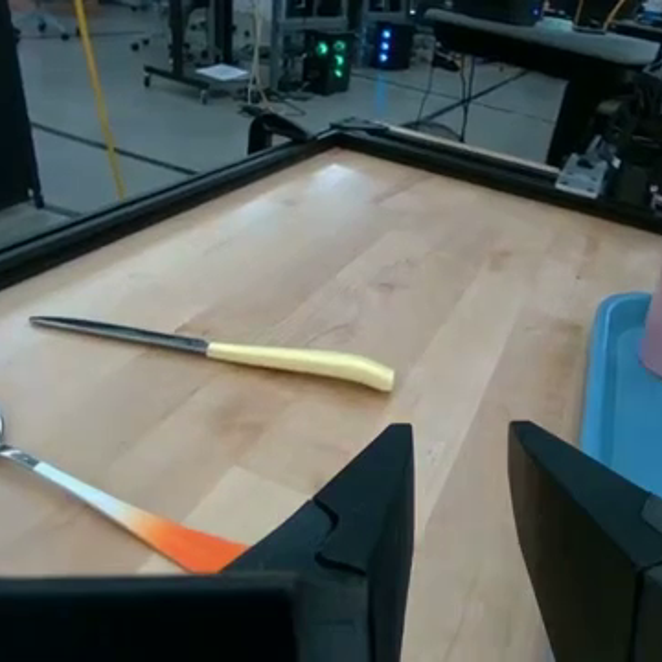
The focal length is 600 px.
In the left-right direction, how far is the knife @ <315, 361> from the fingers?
6.0 centimeters left, more or less.
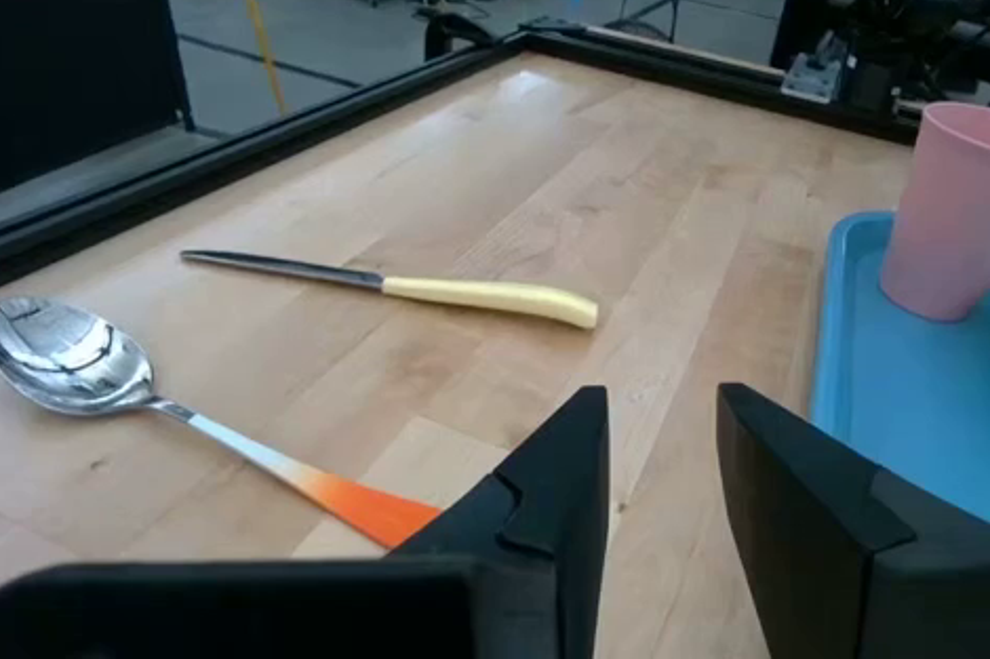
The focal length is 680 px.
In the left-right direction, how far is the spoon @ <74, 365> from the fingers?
20.5 centimeters left, more or less.
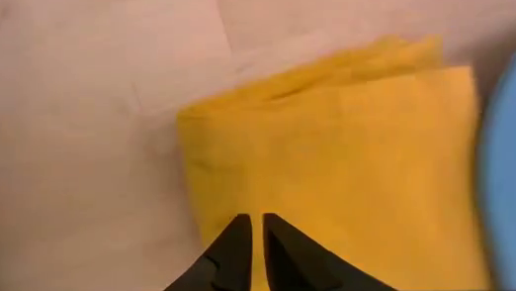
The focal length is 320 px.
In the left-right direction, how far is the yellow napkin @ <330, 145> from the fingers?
3.2 centimeters right, more or less.
